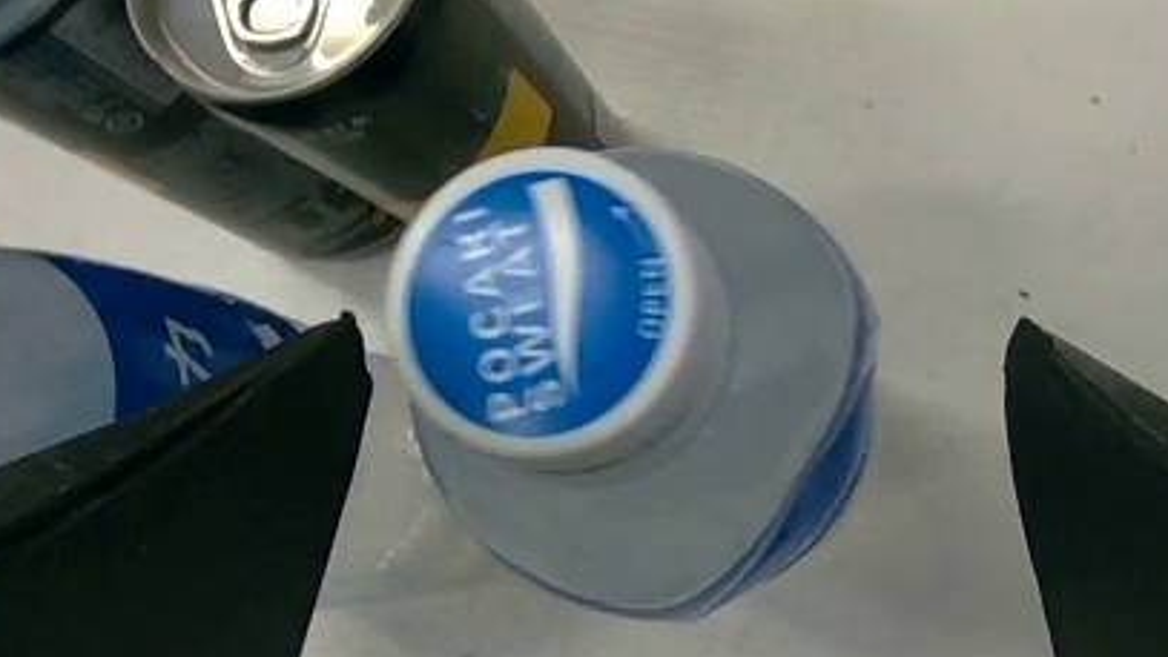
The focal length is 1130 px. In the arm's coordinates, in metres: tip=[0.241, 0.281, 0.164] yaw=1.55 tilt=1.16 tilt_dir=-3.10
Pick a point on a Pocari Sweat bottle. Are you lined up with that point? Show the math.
Pocari Sweat bottle: pixel (635, 337)
Spot straight below the gripper: (680, 358)
Gap right in the picture ≈ 0.005 m (measured in the arm's xy plane; from this camera angle, the point appears left of the landing spot)
Gap up in the picture ≈ -0.006 m
Picture right, in the arm's axes = (cos(yaw), sin(yaw)) = (cos(1.55), sin(1.55)) = (0.021, 1.000)
Picture up, in the arm's axes = (-sin(yaw), cos(yaw)) = (-1.000, 0.021)
Move = gap right × picture right + gap up × picture up = 0.005 × (0.021, 1.000) + (-0.006) × (-1.000, 0.021) = (0.006, 0.005) m
Target = tip + move = (0.241, 0.281) + (0.006, 0.005) = (0.247, 0.286) m
Distance to move = √(0.006² + 0.005²) = 0.008 m
Lined up (within 0.02 m)? 0.008 < 0.02, so yes
